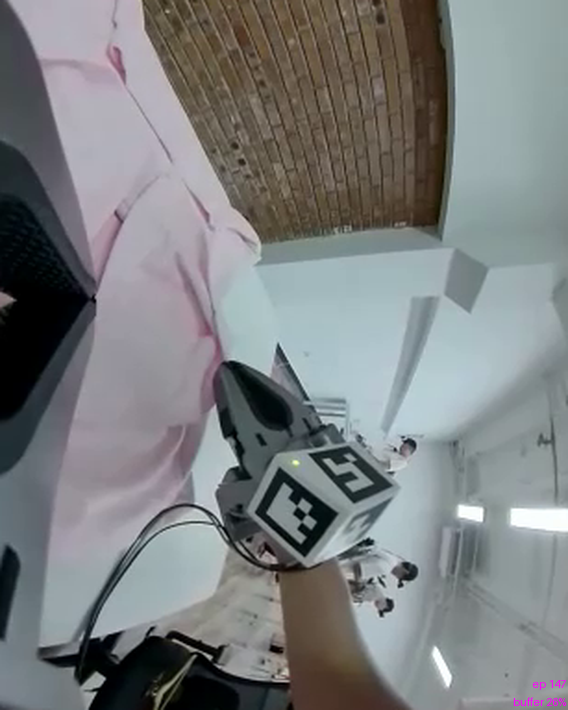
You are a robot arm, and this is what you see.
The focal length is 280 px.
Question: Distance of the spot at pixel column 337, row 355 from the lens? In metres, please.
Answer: About 3.06 m

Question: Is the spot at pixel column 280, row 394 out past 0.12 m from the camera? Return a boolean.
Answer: True

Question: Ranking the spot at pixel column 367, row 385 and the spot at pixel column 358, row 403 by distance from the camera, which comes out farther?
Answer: The spot at pixel column 358, row 403

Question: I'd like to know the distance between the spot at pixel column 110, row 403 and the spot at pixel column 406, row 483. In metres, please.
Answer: About 6.61 m

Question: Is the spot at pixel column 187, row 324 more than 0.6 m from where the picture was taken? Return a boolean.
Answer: False

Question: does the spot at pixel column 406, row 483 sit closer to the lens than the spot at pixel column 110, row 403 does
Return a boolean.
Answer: False

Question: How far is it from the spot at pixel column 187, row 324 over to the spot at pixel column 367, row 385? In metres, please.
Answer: About 3.64 m

